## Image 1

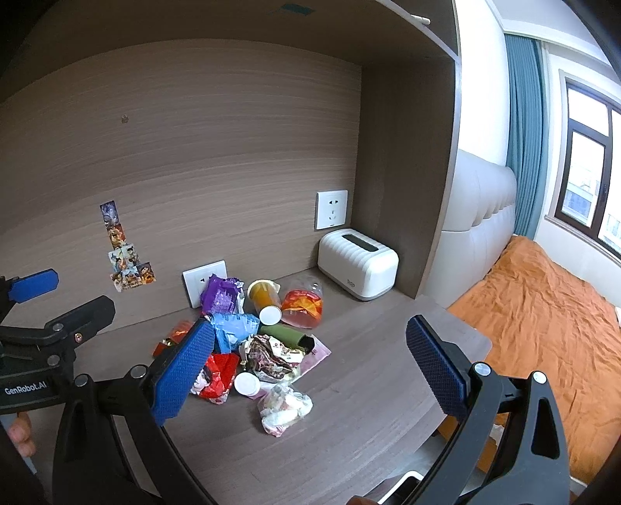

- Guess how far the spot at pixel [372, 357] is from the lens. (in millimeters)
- I'd estimate 350 millimeters.
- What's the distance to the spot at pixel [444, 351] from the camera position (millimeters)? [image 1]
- That's 77 millimeters.
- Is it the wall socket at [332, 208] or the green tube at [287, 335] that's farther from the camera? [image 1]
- The wall socket is deeper.
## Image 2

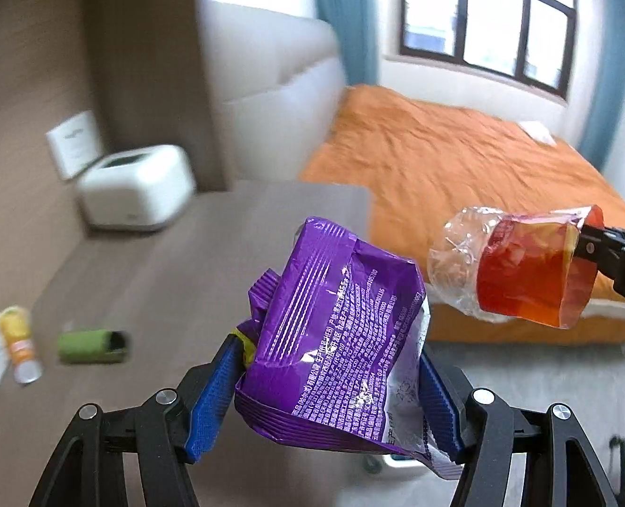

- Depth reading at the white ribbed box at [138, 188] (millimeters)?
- Its depth is about 306 millimeters.
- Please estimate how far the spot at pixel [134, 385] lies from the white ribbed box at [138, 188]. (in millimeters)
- Close to 231 millimeters.
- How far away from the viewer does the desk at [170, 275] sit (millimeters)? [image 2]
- Around 296 millimeters.
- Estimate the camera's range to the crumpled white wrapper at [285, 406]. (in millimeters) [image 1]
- I'd estimate 239 millimeters.
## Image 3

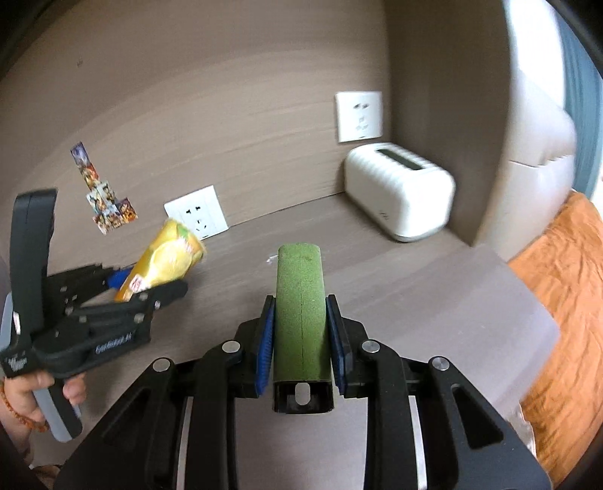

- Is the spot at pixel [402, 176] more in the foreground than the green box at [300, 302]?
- nope
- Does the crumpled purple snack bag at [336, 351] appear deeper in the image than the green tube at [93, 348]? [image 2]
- nope
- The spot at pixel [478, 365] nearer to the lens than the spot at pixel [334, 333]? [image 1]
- yep
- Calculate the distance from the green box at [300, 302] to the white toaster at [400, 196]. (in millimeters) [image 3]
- About 220 millimeters apart.
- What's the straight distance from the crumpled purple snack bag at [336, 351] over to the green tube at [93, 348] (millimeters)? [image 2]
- roughly 245 millimeters
